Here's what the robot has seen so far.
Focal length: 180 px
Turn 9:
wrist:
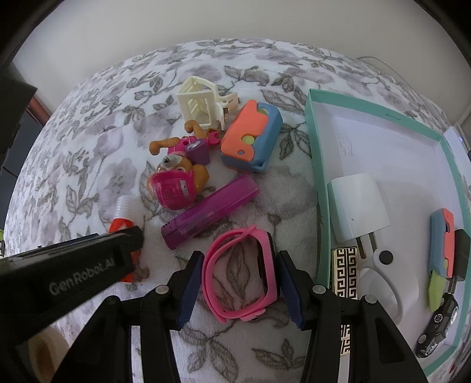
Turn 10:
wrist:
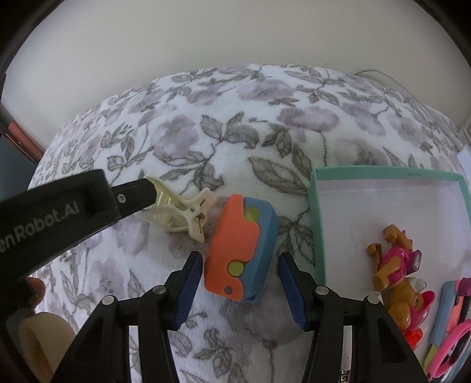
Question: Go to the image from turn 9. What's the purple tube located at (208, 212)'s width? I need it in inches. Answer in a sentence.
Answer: From the image, the width of the purple tube located at (208, 212) is estimated at 0.7in.

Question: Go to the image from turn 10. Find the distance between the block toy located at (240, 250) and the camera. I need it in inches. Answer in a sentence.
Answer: The block toy located at (240, 250) sits 4.5in from the camera.

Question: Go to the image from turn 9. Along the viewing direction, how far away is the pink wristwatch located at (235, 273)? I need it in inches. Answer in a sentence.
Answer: From the lens, the pink wristwatch located at (235, 273) is about 4.9in away.

